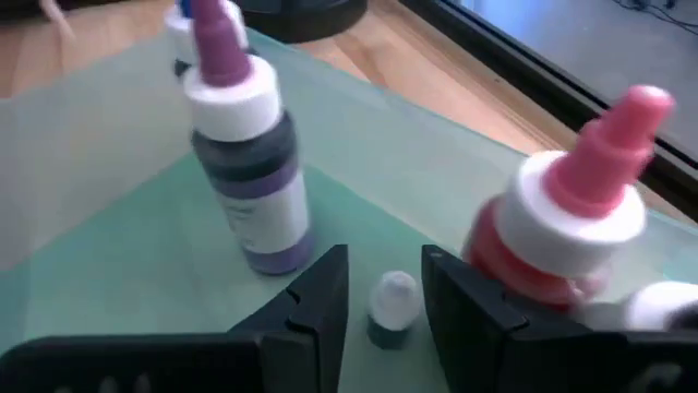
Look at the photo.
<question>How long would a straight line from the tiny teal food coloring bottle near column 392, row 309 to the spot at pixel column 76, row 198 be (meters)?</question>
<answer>0.188 metres</answer>
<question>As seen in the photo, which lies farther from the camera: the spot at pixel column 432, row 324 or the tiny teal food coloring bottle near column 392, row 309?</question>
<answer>The tiny teal food coloring bottle near column 392, row 309</answer>
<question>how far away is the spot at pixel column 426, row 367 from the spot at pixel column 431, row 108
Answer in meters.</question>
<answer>0.171 metres</answer>
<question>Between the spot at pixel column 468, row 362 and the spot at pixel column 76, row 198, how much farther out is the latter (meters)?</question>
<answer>0.125 metres</answer>
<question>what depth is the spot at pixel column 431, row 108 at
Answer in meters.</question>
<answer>0.250 metres</answer>
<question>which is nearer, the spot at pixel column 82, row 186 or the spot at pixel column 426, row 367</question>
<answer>The spot at pixel column 426, row 367</answer>
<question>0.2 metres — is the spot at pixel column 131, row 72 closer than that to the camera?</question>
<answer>Nope</answer>
